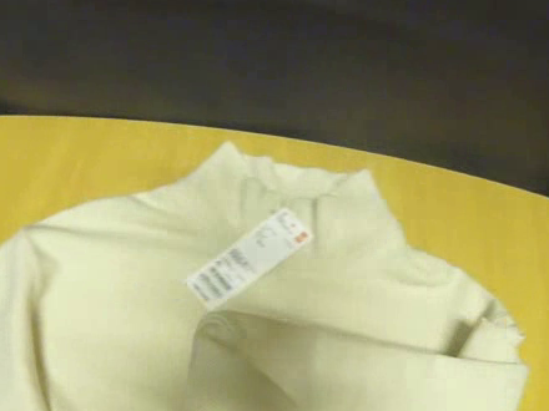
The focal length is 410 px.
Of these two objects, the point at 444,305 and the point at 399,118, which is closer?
the point at 444,305

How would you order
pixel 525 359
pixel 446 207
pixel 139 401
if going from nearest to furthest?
pixel 139 401 < pixel 525 359 < pixel 446 207

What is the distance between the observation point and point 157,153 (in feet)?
1.352

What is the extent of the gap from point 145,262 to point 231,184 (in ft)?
0.379

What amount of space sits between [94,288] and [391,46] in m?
0.363

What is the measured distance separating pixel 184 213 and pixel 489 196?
0.355 m

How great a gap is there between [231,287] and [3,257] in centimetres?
22.1

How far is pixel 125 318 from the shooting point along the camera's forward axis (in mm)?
307

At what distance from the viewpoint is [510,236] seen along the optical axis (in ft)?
1.360

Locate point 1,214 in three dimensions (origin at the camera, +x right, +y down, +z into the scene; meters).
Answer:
(-0.280, 0.003, 0.352)

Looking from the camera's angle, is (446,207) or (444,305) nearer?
(444,305)

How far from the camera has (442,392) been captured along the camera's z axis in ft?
0.925

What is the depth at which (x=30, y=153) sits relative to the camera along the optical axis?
1.307ft

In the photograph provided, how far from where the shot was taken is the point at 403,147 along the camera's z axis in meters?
0.450

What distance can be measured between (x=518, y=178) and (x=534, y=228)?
8.0 cm

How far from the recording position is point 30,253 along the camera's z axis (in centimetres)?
32.0

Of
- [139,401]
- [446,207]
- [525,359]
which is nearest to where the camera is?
[139,401]

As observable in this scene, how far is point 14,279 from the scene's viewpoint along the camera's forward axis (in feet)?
1.000

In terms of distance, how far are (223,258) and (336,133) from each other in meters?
0.206

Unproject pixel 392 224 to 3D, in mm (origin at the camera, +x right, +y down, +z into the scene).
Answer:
(114, 18, 378)

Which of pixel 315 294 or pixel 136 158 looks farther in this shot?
pixel 136 158

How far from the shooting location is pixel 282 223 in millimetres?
364

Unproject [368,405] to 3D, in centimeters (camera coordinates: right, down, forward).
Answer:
(8.1, 16.8, 27.1)
